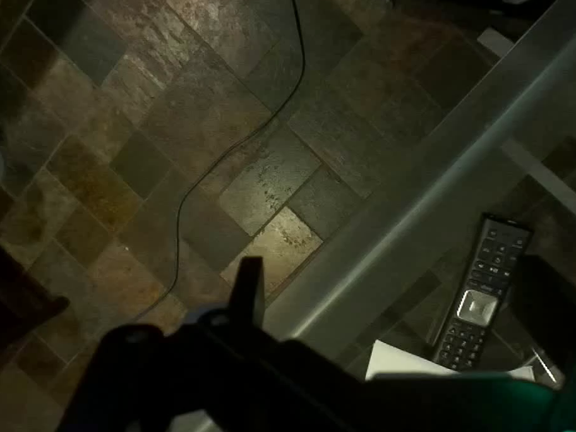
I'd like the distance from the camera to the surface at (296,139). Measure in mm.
about 1255 mm
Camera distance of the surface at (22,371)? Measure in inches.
about 63.2 in
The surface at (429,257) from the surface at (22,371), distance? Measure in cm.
about 161.0 cm
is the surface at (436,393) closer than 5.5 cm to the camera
no
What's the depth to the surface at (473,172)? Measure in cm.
about 46.9 cm
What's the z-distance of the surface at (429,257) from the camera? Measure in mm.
about 491 mm
